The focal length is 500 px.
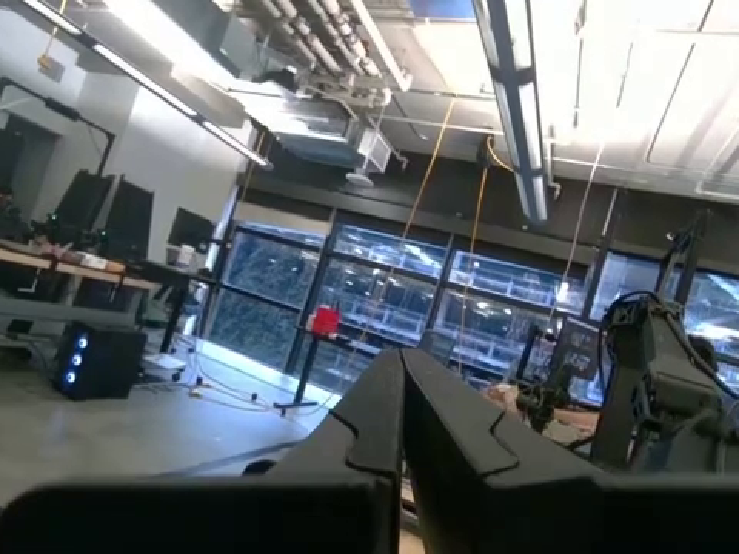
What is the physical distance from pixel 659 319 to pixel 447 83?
3.598m

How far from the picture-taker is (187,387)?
14.055ft

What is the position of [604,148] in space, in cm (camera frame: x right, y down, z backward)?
(185.7, -101.8, -397.3)

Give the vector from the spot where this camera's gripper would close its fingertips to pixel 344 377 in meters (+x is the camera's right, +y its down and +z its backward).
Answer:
(-0.258, 0.967, -4.775)

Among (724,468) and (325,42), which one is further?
(325,42)

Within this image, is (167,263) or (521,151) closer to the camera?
(521,151)

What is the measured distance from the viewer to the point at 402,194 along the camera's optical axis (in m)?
5.168

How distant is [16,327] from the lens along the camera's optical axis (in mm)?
3322

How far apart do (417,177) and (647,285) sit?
2.337 meters

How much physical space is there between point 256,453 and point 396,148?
3342mm

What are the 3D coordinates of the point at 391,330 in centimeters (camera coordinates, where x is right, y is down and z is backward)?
(21.7, 52.0, -490.5)

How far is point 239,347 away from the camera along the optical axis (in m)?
5.356

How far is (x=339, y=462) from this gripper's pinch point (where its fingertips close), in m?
0.052

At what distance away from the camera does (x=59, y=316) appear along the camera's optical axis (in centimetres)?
324.3

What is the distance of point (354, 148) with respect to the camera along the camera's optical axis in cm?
478.3

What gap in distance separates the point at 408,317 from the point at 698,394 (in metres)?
4.406

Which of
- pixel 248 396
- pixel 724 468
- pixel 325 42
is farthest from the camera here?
pixel 248 396

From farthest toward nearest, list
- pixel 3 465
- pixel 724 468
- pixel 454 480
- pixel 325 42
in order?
pixel 325 42 → pixel 3 465 → pixel 724 468 → pixel 454 480

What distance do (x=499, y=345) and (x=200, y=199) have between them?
327.2 cm

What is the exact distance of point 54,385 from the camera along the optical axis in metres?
3.311

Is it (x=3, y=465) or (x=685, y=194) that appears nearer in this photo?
(x=3, y=465)

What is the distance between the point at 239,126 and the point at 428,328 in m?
2.815

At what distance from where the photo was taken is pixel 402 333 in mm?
4866

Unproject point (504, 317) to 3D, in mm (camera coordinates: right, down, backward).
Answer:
(1233, 374, -4597)

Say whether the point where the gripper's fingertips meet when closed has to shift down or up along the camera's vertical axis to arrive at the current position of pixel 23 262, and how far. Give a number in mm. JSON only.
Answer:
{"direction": "up", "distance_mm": 107}

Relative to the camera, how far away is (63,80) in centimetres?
390.3

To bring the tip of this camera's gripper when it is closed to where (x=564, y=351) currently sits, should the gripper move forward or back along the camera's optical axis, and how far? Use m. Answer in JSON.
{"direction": "forward", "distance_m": 2.810}
